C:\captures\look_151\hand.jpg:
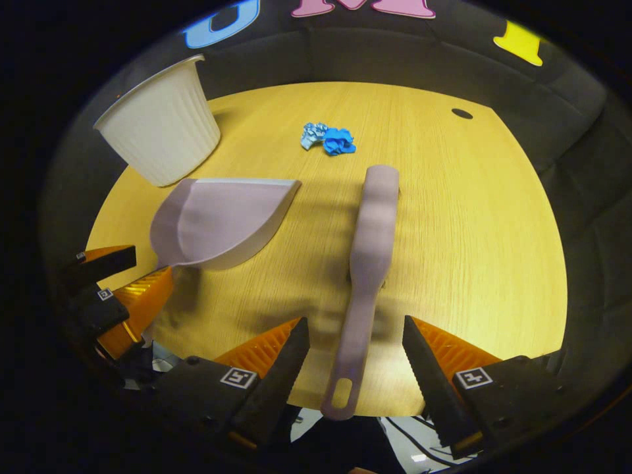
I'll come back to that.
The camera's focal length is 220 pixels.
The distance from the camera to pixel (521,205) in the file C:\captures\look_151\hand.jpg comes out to twenty centimetres.
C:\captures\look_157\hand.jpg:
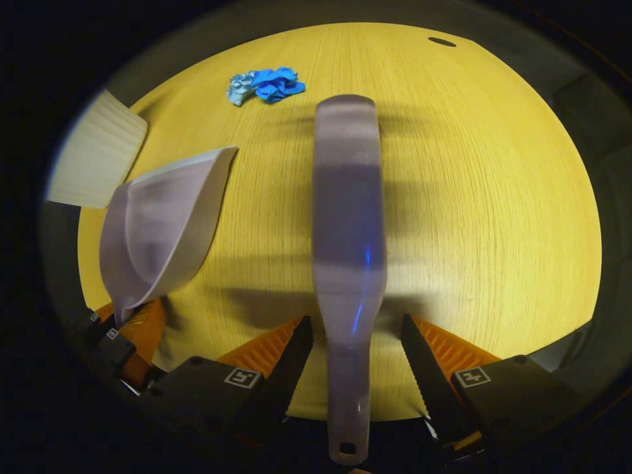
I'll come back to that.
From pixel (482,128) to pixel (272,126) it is twenty centimetres.
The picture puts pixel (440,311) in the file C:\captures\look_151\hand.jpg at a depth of seventeen centimetres.
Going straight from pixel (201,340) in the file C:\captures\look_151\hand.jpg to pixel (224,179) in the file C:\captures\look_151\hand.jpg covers twenty-six centimetres.
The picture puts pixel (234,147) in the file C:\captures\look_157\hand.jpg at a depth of seventeen centimetres.
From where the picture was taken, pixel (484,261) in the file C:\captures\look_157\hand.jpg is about twelve centimetres away.
